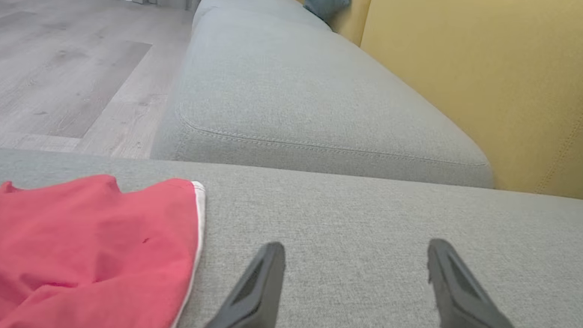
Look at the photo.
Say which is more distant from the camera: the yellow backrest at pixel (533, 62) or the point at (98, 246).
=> the yellow backrest at pixel (533, 62)
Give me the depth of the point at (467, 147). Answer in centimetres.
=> approximately 62.8 centimetres
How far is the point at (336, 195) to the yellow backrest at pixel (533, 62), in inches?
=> approximately 20.9 inches
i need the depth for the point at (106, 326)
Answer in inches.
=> approximately 5.9 inches
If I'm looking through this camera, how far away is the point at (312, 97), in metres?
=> approximately 0.624 metres
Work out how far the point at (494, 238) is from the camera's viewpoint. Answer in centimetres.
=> approximately 28.9 centimetres
